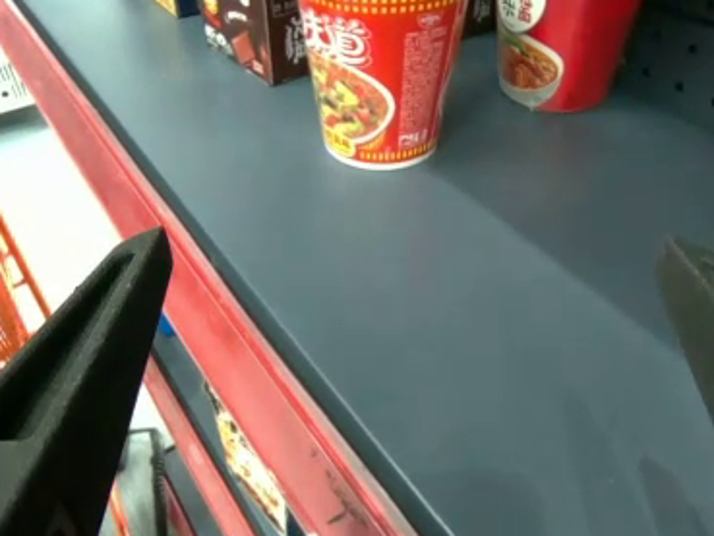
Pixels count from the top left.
How far back from the lens is the surface at (357, 387) (centimetres)? Tell me briefly. Answer: Around 26.4 cm.
If you stretched a string from the surface at (664, 101) straight to the surface at (438, 264), how long would it be (centimetres)? Answer in a sentence. Answer: They're about 21.0 cm apart.
Figure out the depth difference between the surface at (554, 33) and the closer surface at (438, 264)
(in centimetres) Tell me briefly. Answer: Roughly 5.6 cm.
please estimate depth for the surface at (281, 285)
(in centimetres) Answer in a sentence. Answer: I'd estimate 30.5 cm.
